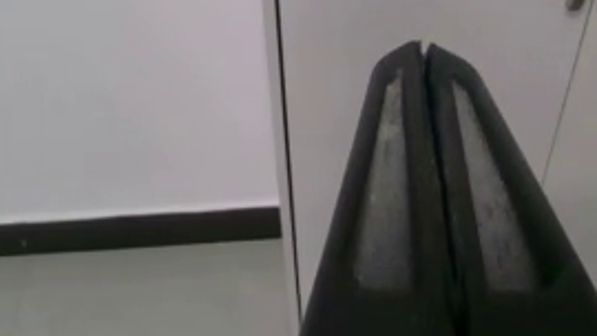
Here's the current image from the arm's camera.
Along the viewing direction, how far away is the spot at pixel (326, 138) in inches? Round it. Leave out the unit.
24
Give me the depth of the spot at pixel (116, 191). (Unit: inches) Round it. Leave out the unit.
43
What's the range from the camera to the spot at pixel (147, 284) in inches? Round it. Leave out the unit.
44
